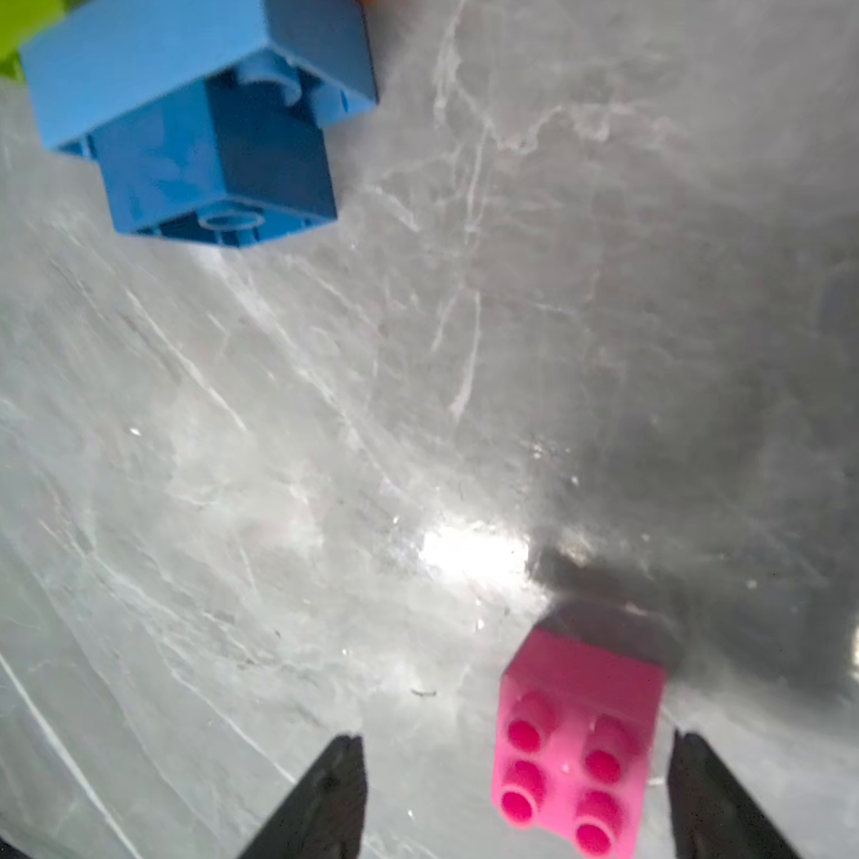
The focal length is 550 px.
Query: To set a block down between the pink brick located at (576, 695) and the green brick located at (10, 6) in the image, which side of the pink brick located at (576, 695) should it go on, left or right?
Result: Left.
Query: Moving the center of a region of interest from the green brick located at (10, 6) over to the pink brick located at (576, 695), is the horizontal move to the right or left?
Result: Right.
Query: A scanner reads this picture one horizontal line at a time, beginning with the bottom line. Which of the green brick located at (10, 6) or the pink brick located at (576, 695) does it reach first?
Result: The pink brick.
